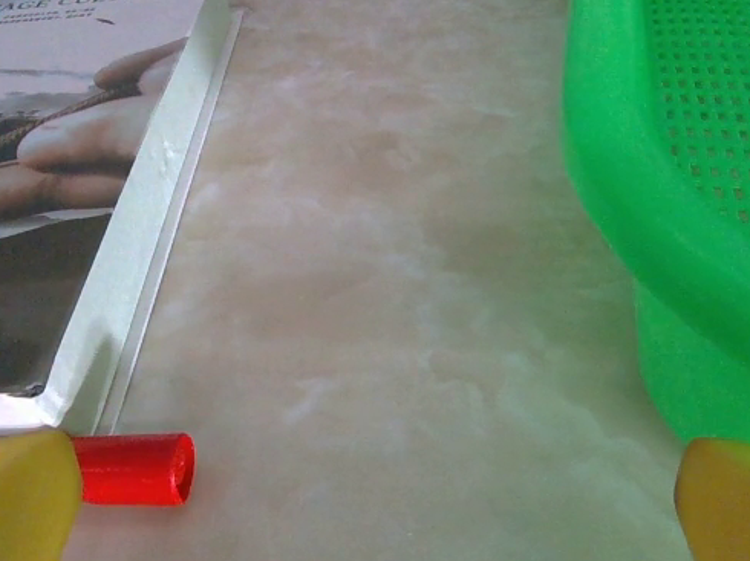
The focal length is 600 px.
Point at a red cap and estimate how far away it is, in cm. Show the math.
Location: (127, 470)
Edge pixels: (133, 436), (133, 505)
Span in the image = 505 - 436 = 69 px
True span ≈ 1.7 cm
Distance from the camera = focal length * true span / span in the image = 600 * 1.7 / 69 = 14.8 cm
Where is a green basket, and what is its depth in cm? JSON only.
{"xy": [720, 66], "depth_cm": 27.0}
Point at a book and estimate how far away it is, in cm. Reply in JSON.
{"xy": [55, 84], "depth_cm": 23.6}
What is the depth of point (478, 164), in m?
0.244
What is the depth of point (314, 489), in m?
0.159
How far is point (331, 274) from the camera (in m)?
0.211
